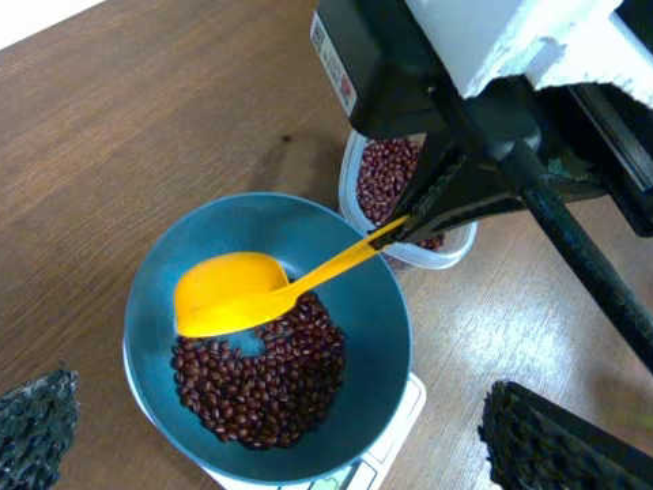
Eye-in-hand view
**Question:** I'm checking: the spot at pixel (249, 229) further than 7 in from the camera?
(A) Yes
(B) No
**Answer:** (A)

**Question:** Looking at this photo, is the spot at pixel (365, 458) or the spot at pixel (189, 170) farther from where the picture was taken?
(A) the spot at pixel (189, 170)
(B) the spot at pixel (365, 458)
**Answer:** (A)

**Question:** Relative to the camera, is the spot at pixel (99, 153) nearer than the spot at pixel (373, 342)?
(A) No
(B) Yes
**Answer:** (A)

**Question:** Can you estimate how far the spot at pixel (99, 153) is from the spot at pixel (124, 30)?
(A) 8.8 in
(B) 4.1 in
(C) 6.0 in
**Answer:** (C)

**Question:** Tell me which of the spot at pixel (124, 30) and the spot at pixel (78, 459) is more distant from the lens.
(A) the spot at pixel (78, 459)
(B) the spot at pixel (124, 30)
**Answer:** (B)

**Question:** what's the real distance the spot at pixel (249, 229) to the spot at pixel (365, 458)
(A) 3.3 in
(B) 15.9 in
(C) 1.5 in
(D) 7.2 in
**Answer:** (D)

